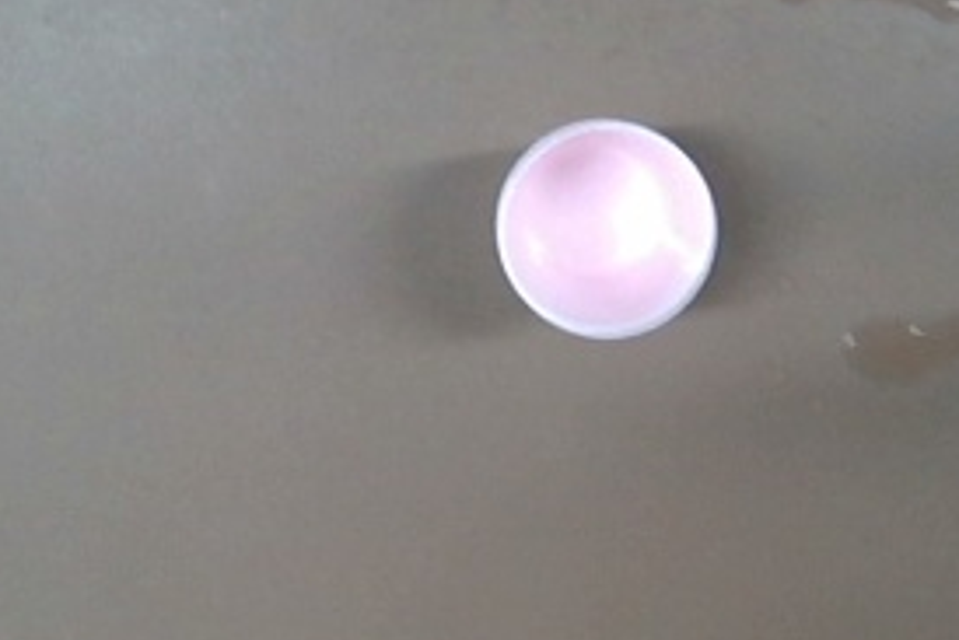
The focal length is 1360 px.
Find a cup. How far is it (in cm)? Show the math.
Location: (607, 229)
Opposite edges: (527, 151), (683, 307)
Size in the image = sqrt((683 - 527)**2 + (307 - 151)**2) = 221 px
Actual size ~ 8.3 cm
Distance from the camera = focal length * actual size / size in the image = 1360 * 8.3 / 221 = 51.1 cm
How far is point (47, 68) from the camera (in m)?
0.558
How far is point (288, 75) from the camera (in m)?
0.557
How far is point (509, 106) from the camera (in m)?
0.558
